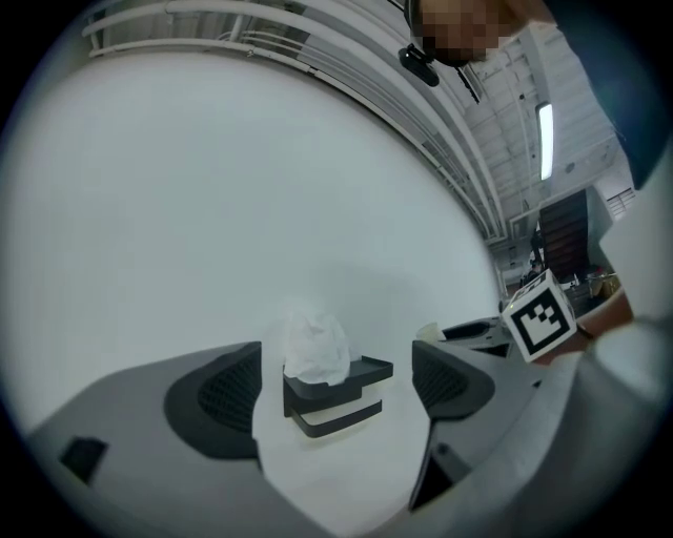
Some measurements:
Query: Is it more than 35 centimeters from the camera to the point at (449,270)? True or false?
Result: true
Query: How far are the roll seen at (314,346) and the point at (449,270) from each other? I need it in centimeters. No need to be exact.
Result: Estimated: 80 centimeters.
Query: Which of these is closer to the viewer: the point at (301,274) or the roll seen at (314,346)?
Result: The roll seen at (314,346) is closer to the camera.
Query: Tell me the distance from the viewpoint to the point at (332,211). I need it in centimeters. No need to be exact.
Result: Maybe 38 centimeters.
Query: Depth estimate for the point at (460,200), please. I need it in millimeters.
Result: About 1694 millimeters from the camera.
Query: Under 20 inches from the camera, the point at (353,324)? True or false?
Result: true
